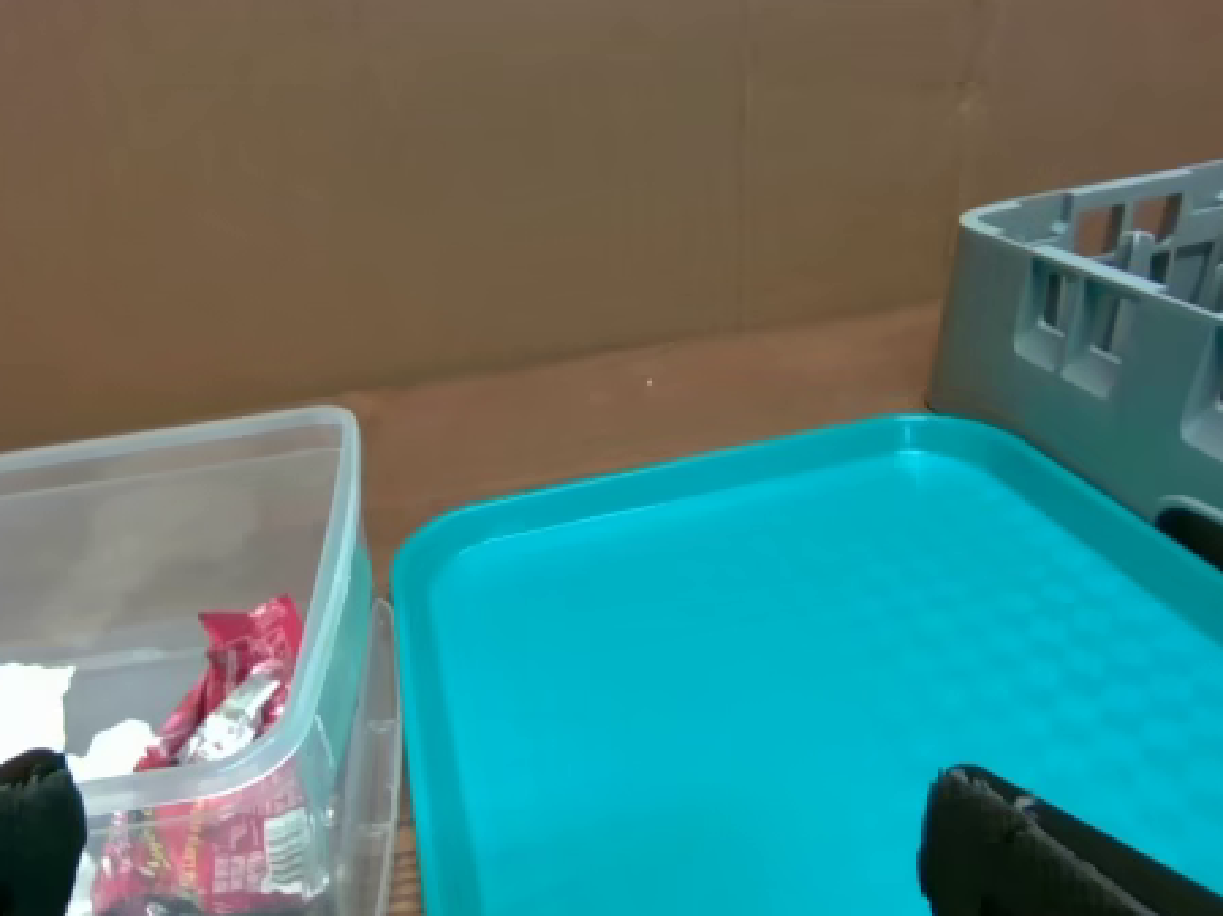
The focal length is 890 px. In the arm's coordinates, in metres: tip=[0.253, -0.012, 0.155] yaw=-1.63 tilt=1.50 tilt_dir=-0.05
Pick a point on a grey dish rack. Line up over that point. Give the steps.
Grey dish rack: at (1110, 349)
Spot straight below the gripper: below the picture
Gap right in the picture ≈ 0.243 m
Gap up in the picture ≈ 0.277 m
Picture right, in the arm's axes = (cos(yaw), sin(yaw)) = (cos(-1.63), sin(-1.63)) = (-0.059, -0.998)
Picture up, in the arm's axes = (-sin(yaw), cos(yaw)) = (0.998, -0.059)
Move = gap right * picture right + gap up * picture up = 0.243 * (-0.059, -0.998) + 0.277 * (0.998, -0.059) = (0.262, -0.259) m
Goal = tip + move = (0.253, -0.012) + (0.262, -0.259) = (0.515, -0.271) m
Length of the move = sqrt(0.262^2 + (-0.259)^2) = 0.368 m
Lined up before moving (within 0.02 m)? 0.368 >= 0.02, so no
